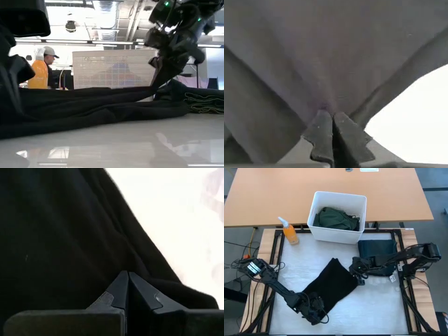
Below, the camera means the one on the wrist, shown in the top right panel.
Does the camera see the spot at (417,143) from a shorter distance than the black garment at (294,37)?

no

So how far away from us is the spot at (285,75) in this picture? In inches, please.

Roughly 5.9 in from the viewpoint.

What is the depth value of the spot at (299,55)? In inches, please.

5.9 in or so.

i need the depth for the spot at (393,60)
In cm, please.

Maybe 17.0 cm.

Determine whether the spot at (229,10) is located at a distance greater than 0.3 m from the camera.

no

